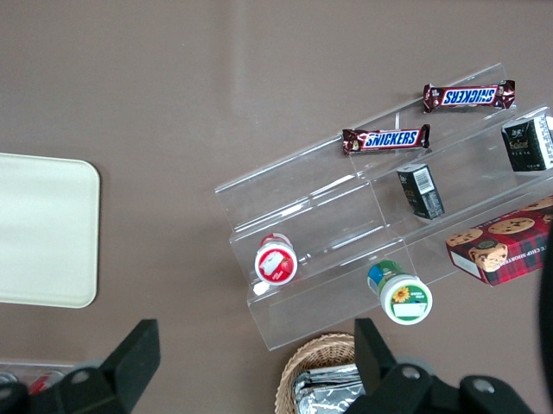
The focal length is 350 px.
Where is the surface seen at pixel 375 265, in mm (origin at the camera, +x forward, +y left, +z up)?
(409, -112, -73)

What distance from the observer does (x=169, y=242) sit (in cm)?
58.7

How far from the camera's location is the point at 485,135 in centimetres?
56.8

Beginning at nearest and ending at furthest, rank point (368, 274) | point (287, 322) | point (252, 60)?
point (368, 274) → point (287, 322) → point (252, 60)

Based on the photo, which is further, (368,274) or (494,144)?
(494,144)

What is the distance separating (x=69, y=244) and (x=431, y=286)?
2.050ft

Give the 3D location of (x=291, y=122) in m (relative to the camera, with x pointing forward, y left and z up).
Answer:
(0.568, -0.016, 0.135)

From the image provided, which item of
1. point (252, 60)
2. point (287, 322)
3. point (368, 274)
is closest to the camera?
point (368, 274)

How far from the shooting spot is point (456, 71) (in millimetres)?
566

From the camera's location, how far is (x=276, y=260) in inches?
15.51

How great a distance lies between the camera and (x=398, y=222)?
0.58 m

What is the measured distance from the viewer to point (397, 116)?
0.57m

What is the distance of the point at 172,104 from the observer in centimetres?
56.2

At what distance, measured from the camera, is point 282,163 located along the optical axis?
571 mm

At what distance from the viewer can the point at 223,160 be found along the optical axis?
1.879 feet

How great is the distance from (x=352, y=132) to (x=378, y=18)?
191mm

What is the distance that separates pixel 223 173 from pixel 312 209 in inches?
6.32

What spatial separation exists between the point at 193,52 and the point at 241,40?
8.0 cm

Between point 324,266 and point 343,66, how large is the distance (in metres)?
0.33

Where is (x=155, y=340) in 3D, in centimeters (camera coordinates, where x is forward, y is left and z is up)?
(13.8, 5.0, -5.4)

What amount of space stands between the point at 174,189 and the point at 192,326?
24.4cm

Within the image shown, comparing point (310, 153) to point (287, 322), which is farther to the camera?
point (310, 153)
